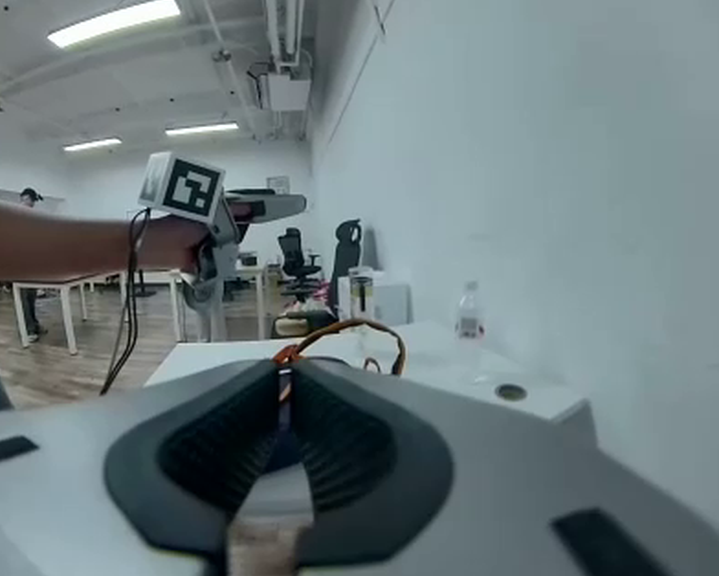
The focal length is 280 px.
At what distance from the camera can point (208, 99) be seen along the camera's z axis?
307.3 cm

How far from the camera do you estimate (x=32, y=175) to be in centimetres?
262.5

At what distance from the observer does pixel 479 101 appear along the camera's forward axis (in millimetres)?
675

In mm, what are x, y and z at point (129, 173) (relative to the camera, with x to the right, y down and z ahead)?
(-4162, -1999, 3597)

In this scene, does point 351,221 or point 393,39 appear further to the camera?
point 351,221

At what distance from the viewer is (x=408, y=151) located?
45.87 inches

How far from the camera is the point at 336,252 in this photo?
6.570 ft

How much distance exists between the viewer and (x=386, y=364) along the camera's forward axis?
0.729 metres

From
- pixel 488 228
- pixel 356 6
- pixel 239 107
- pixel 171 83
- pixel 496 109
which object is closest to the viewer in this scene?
pixel 496 109

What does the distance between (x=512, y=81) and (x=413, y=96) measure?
1.840ft

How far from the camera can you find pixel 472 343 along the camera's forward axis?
24.53 inches

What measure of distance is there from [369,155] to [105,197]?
5124 mm

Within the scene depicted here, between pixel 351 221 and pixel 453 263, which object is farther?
pixel 351 221

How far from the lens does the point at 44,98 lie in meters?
1.609

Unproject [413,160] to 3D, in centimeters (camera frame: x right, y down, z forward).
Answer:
(25.5, -53.6, 113.7)

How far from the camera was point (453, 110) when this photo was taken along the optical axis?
792 mm

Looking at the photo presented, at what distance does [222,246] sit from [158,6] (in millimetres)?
2205

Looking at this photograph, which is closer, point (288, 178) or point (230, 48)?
point (230, 48)

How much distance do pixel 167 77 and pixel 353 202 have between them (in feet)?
10.083

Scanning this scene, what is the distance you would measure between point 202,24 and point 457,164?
2994 mm

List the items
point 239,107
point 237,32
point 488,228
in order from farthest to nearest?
1. point 239,107
2. point 237,32
3. point 488,228

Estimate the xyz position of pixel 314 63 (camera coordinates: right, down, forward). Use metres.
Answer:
(-0.387, -2.615, 2.560)

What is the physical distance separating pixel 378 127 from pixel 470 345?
4.243ft
